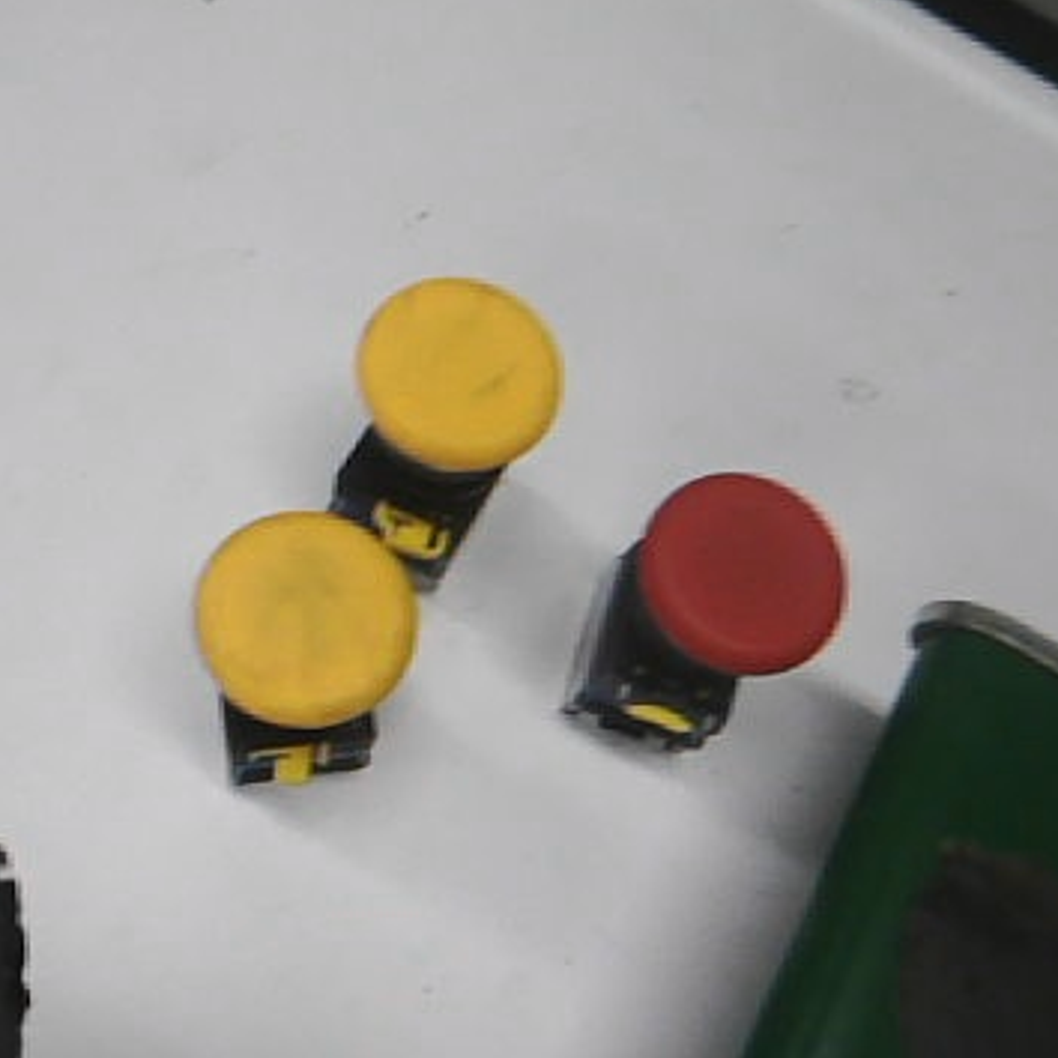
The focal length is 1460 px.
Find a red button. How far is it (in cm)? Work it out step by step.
Position in the image: (745, 581)
Edges: (641, 573), (844, 573)
Size in the image = 844 − 641 = 203 px
Real size ≈ 3.7 cm
Distance from the camera = focal length × real size ÷ size in the image = 1460 × 3.7 ÷ 203 = 26.6 cm
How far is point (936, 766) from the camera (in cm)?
26.4
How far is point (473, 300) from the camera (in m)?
0.271
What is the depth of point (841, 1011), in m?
0.246
